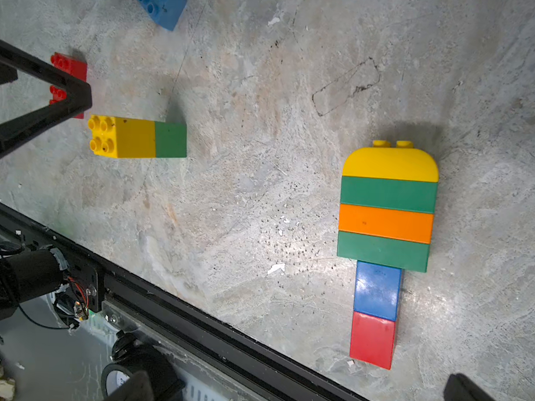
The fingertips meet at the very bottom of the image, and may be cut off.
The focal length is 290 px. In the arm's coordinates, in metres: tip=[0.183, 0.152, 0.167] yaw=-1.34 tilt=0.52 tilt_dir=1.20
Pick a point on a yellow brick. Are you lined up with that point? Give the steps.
Yellow brick: pixel (121, 136)
Where the gripper would land: (375, 268)
Error right in the picture: about -0.209 m
Error up in the picture: about 0.090 m
Picture right, in the arm's axes = (cos(yaw), sin(yaw)) = (cos(-1.34), sin(-1.34)) = (0.229, -0.973)
Picture up, in the arm's axes = (-sin(yaw), cos(yaw)) = (0.973, 0.229)
Move = error right * picture right + error up * picture up = -0.209 * (0.229, -0.973) + 0.090 * (0.973, 0.229) = (0.040, 0.224) m
Target = tip + move = (0.183, 0.152) + (0.040, 0.224) = (0.223, 0.376) m
Distance to move = sqrt(0.040^2 + 0.224^2) = 0.228 m
Lined up (within 0.02 m)? 0.228 >= 0.02, so no
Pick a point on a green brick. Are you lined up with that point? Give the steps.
Green brick: pixel (389, 252)
Where the gripper would land: (375, 268)
Error right in the picture: about 0.009 m
Error up in the picture: about 0.013 m
Picture right, in the arm's axes = (cos(yaw), sin(yaw)) = (cos(-1.34), sin(-1.34)) = (0.229, -0.973)
Picture up, in the arm's axes = (-sin(yaw), cos(yaw)) = (0.973, 0.229)
Move = error right * picture right + error up * picture up = 0.009 * (0.229, -0.973) + 0.013 * (0.973, 0.229) = (0.015, -0.006) m
Target = tip + move = (0.183, 0.152) + (0.015, -0.006) = (0.198, 0.146) m
Distance to move = sqrt(0.015^2 + (-0.006)^2) = 0.016 m
Lined up (within 0.02 m)? 0.016 < 0.02, so yes
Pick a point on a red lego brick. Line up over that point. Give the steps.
Red lego brick: pixel (372, 334)
Where the gripper would land: (375, 268)
Error right in the picture: about 0.000 m
Error up in the picture: about -0.048 m
Picture right, in the arm's axes = (cos(yaw), sin(yaw)) = (cos(-1.34), sin(-1.34)) = (0.229, -0.973)
Picture up, in the arm's axes = (-sin(yaw), cos(yaw)) = (0.973, 0.229)
Move = error right * picture right + error up * picture up = 0.000 * (0.229, -0.973) + (-0.048) * (0.973, 0.229) = (-0.047, -0.011) m
Target = tip + move = (0.183, 0.152) + (-0.047, -0.011) = (0.136, 0.141) m
Distance to move = sqrt((-0.047)^2 + (-0.011)^2) = 0.048 m
Lined up already (within 0.02 m)? 0.048 >= 0.02, so no
